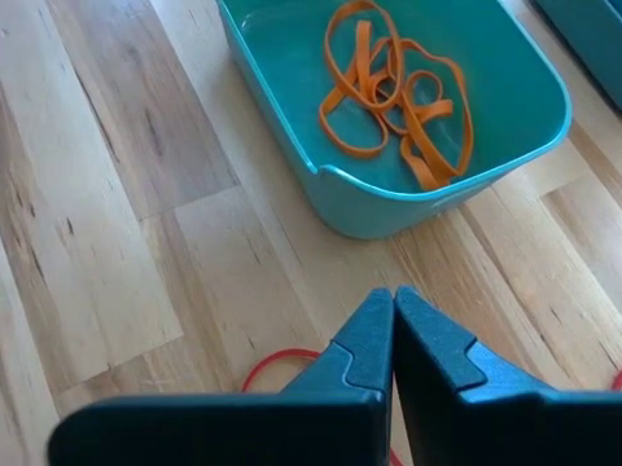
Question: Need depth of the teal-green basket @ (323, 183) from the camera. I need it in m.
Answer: ~0.142m.

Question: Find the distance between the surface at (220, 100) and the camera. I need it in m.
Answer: ~0.201m.

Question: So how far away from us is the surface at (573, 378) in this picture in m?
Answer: ~0.170m.

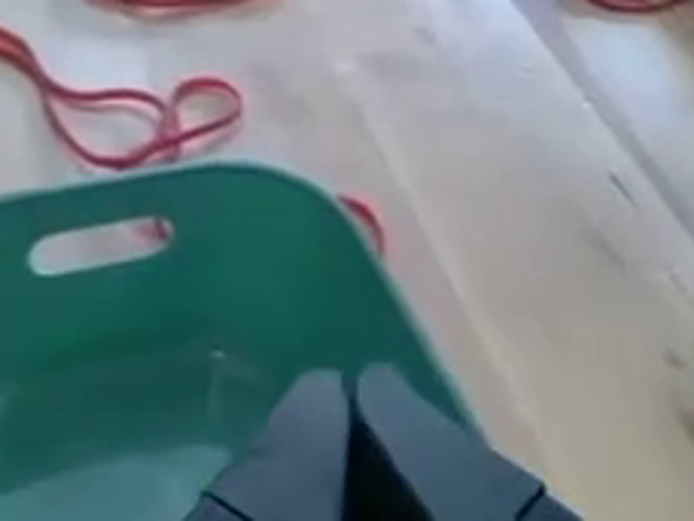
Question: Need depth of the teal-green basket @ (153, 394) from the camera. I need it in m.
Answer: ~0.248m.

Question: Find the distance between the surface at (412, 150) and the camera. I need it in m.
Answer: ~0.338m.

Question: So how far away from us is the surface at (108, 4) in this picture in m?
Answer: ~0.365m.

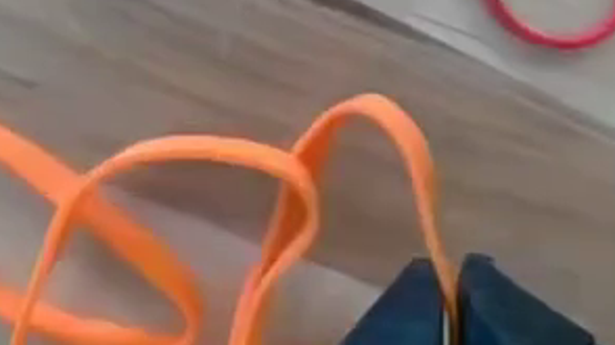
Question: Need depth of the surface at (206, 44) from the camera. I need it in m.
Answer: ~0.109m.

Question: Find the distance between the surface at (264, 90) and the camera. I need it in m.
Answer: ~0.111m.

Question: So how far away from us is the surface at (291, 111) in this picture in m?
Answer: ~0.112m.

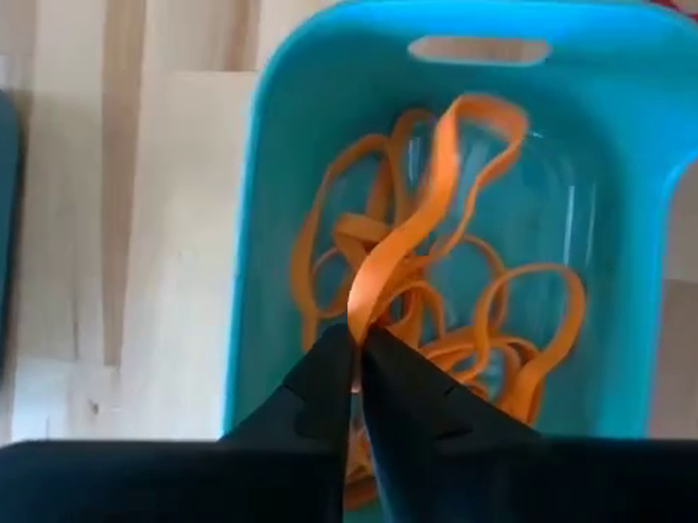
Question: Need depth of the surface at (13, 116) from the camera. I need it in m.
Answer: ~0.163m.

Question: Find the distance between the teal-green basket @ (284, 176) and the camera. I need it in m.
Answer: ~0.126m.

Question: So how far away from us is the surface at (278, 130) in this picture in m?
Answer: ~0.115m.

